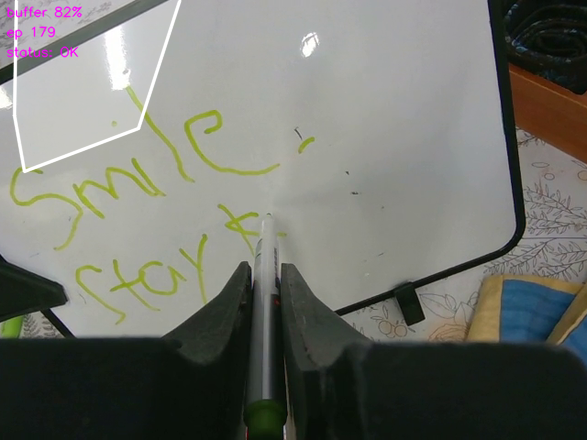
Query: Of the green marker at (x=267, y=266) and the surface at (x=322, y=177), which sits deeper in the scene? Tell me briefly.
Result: The surface at (x=322, y=177), I'd say.
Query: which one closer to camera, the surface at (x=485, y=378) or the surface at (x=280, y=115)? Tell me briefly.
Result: The surface at (x=485, y=378), it seems.
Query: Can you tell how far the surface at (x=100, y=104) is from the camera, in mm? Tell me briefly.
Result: I'd say 194 millimeters.
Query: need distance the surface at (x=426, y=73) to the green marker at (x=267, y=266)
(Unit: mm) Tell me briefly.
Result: Somewhere around 137 millimeters.
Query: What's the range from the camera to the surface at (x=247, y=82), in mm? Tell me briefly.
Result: I'd estimate 200 millimeters.
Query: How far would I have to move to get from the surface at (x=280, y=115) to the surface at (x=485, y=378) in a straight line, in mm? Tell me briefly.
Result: Around 194 millimeters.
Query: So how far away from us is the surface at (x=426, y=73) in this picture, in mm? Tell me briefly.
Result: Approximately 212 millimeters.
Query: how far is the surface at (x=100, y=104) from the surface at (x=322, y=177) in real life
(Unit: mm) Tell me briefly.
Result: 125 millimeters
